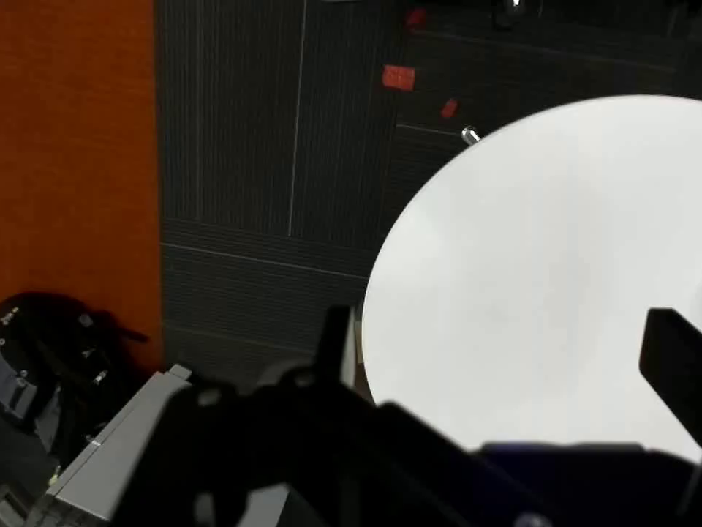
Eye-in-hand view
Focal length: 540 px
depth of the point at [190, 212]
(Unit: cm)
About 144.8 centimetres from the camera.
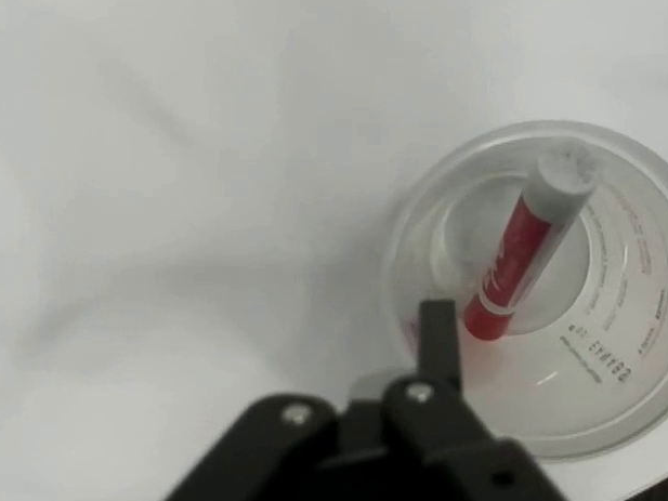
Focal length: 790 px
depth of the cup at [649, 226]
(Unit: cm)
About 23.5 centimetres from the camera.
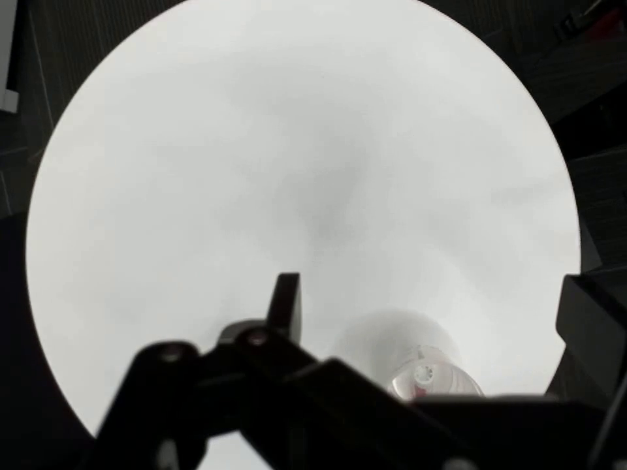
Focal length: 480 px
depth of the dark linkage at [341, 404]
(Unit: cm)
About 8.6 centimetres from the camera.
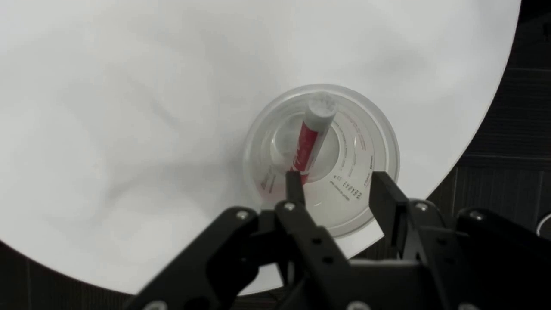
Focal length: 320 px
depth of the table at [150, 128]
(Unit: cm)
About 29.1 centimetres from the camera.
